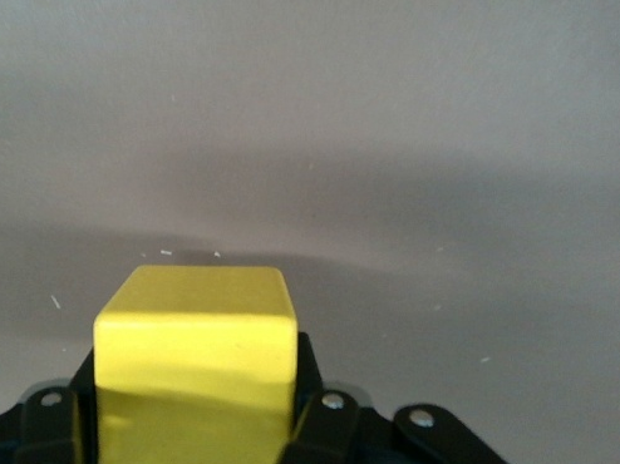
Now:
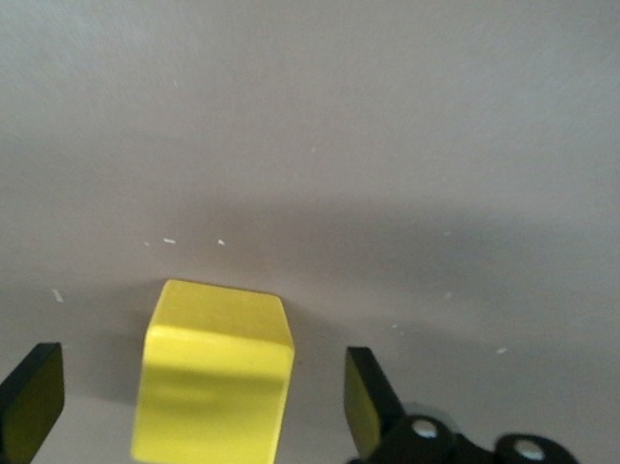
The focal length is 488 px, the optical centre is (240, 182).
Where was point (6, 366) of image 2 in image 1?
[10, 368]
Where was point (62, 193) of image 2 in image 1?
[61, 208]
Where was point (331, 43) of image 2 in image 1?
[331, 66]
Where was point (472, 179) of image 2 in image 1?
[462, 202]
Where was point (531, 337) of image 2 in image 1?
[509, 349]
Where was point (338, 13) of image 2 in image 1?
[338, 36]
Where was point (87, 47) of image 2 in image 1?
[85, 64]
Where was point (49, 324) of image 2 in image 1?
[50, 330]
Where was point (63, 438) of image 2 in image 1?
hidden
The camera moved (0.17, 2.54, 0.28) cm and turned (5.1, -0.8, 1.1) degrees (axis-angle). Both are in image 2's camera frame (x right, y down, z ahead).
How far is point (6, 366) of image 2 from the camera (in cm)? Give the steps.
Same point in image 1: (10, 368)
Lens distortion: small
With the camera's turn undone = (10, 368) rotated by (-5.1, 0.8, -1.1) degrees = (14, 423)
Shift in y = 423 − 366 = 57 px
Pixels from centre = 423 − 182 = 241 px
Depth = (focal length × move down − pixels from centre × move ahead) / shift = (488 × 2.54 − 241 × 0.28) / 57 = (1239.52 − 67.48) / 57 = 1172.04 / 57 = 20.6 cm
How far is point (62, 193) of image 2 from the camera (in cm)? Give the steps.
Same point in image 1: (61, 208)
Lens distortion: small
With the camera's turn undone = (61, 208) rotated by (-5.1, 0.8, -1.1) degrees = (68, 255)
Shift in y = 255 − 193 = 62 px
Pixels from centre = 255 − 182 = 73 px
Depth = (focal length × move down − pixels from centre × move ahead) / shift = (488 × 2.54 − 73 × 0.28) / 62 = (1239.52 − 20.44) / 62 = 1219.08 / 62 = 19.7 cm
